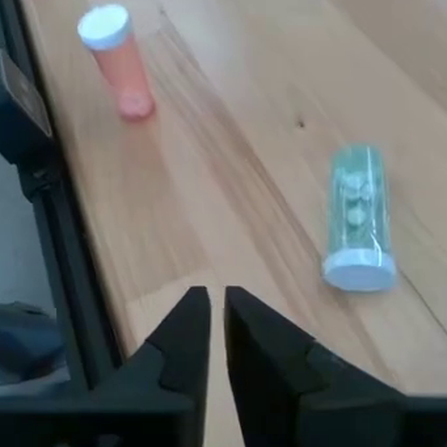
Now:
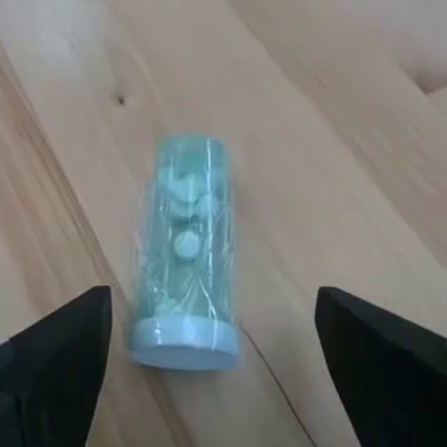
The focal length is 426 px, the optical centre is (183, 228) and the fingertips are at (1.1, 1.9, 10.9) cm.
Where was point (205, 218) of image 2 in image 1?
[369, 198]
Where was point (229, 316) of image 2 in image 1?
[388, 252]
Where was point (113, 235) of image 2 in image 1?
[307, 215]
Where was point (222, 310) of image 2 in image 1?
[383, 247]
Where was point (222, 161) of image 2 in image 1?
[378, 161]
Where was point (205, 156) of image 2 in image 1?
[366, 159]
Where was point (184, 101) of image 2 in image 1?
[346, 121]
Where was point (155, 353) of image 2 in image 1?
[340, 273]
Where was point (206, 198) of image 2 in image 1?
[368, 186]
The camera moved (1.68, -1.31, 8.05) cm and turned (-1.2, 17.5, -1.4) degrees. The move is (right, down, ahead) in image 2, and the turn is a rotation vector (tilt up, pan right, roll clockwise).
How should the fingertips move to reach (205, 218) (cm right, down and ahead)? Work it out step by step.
Match in image 1: (369, 198)
Lens distortion: small, but there's too little parallax to triangulate reliably
Depth ≈ 11.2 cm
Right of the camera = (x - centre x) · depth / focal length = (205 - 183) · 11.2 / 426 = 0.6 cm
Down from the camera = (y - centre y) · depth / focal length = (218 - 228) · 11.2 / 426 = -0.3 cm
Offset = (right, down, depth) - fingertips = (0.6, -0.3, 11.2) - (1.1, 1.9, 10.9) = (-0.5, -2.2, 0.3) cm
Between the fingers? no
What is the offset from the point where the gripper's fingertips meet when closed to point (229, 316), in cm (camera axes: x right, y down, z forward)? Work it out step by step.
Match in image 1: (388, 252)
Lens distortion: small
With the camera's turn undone = (388, 252) rotated by (1.2, -17.5, 1.4) degrees = (244, 244)
Parallax in y = 244 - 316 = -72 px
Pixels from centre = 244 - 228 = 16 px
Depth = (focal length · move down - pixels from centre · move ahead) / parallax = (426 · (-1.31) - 16 · 8.05) / (-72) = (-558.06 - 128.8) / (-72) = -686.86 / (-72) = 9.5 cm
Right of the camera = (x - centre x) · depth / focal length = (229 - 183) · 9.5 / 426 = 1.0 cm
Down from the camera = (y - centre y) · depth / focal length = (316 - 228) · 9.5 / 426 = 2.0 cm
Offset = (right, down, depth) - fingertips = (1.0, 2.0, 9.5) - (1.1, 1.9, 10.9) = (-0.1, 0.1, -1.4) cm
Between the fingers? yes
